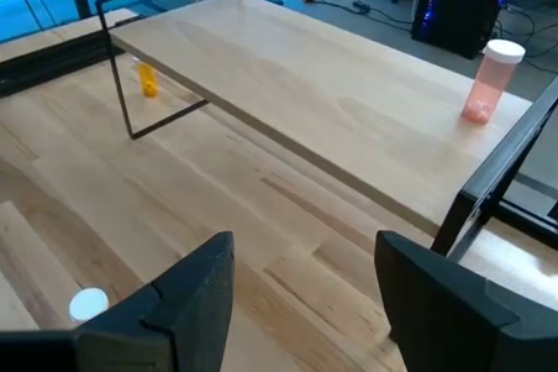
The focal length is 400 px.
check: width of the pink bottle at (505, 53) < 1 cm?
no
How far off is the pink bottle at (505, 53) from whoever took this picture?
roughly 0.292 m
